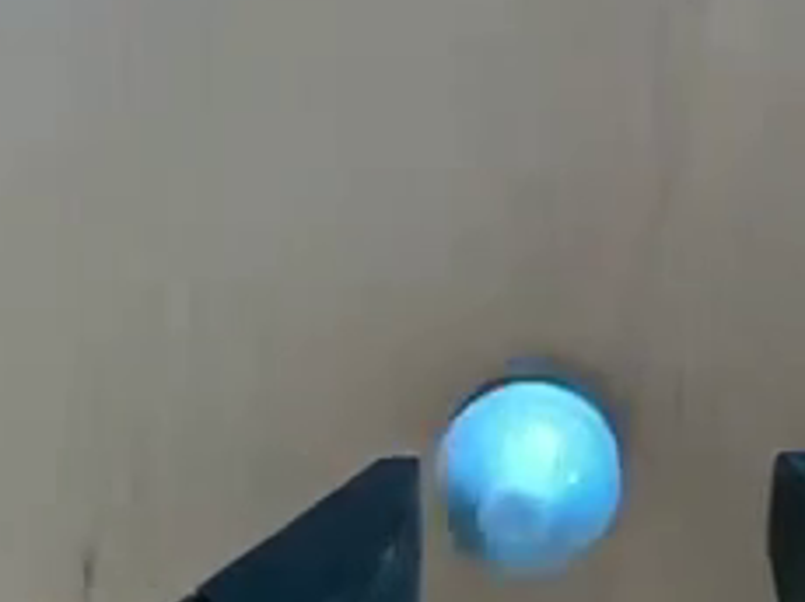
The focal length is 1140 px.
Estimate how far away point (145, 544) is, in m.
0.145
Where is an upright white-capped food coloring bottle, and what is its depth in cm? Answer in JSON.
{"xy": [533, 474], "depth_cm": 10.1}
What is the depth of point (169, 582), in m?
0.144
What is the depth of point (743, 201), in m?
0.135
